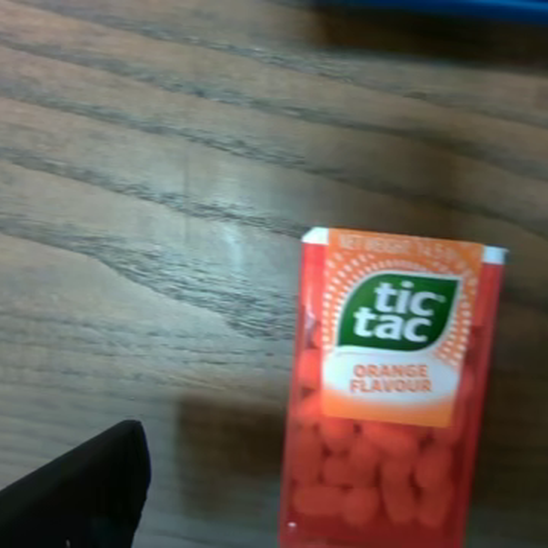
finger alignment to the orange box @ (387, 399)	Right by 0.8 centimetres, up by 1.2 centimetres.
